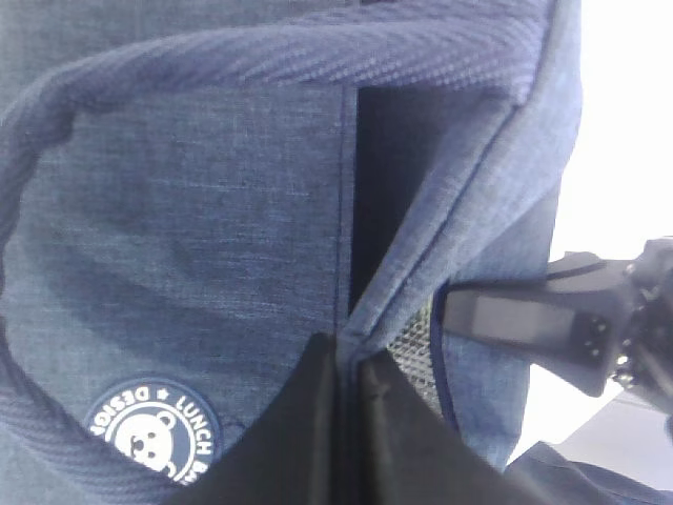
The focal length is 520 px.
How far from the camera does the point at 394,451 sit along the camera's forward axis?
7.4cm

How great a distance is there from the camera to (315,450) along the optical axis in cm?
7.5

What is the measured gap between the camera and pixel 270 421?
83mm

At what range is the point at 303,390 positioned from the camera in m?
0.09

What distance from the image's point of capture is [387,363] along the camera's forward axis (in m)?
0.10

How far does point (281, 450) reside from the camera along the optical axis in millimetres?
74

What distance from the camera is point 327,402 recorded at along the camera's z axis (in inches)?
3.59

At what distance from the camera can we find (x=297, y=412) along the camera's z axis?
8.5cm

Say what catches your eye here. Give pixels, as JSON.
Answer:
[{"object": "logo", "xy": [153, 431]}]

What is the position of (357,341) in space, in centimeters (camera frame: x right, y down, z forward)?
(0.4, 2.1, 10.4)
